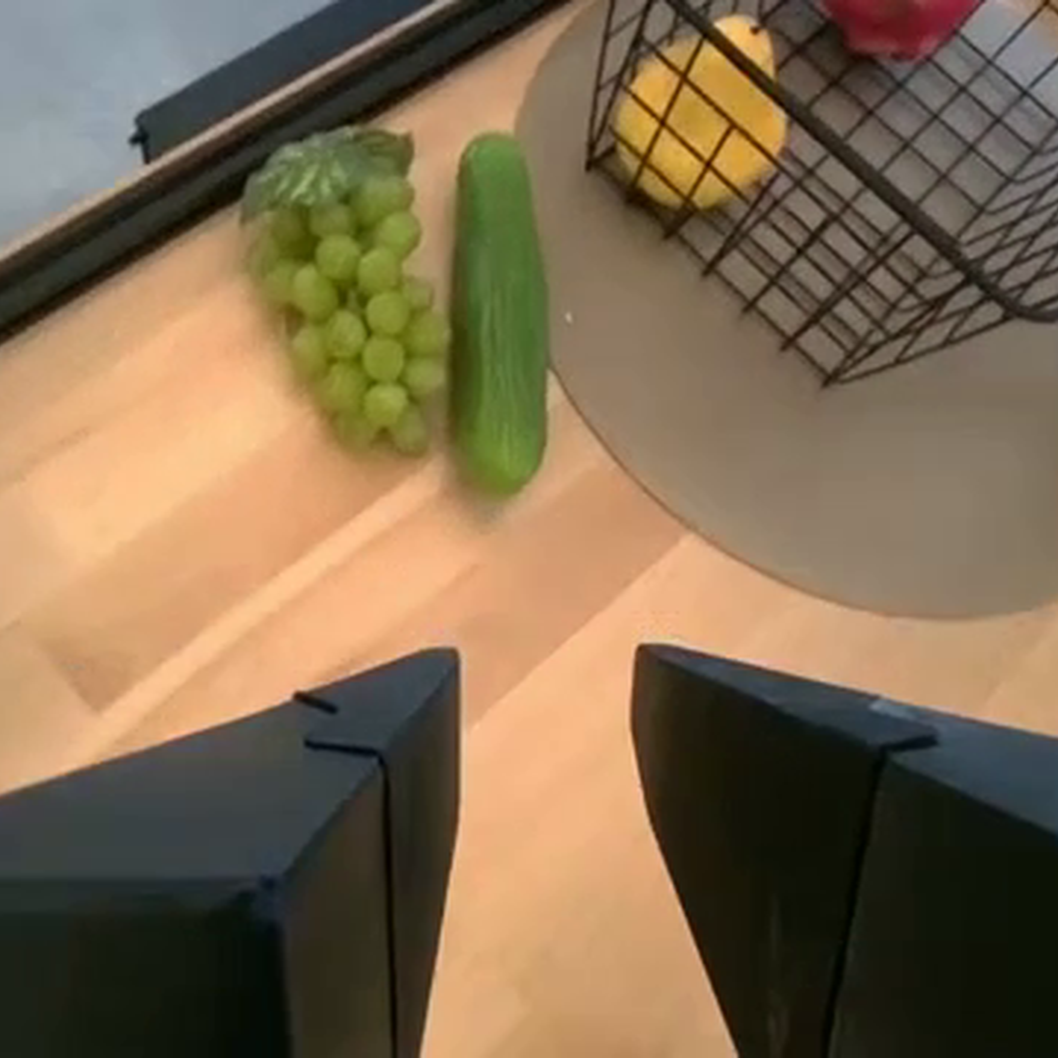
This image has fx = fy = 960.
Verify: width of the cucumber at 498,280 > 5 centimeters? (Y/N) N
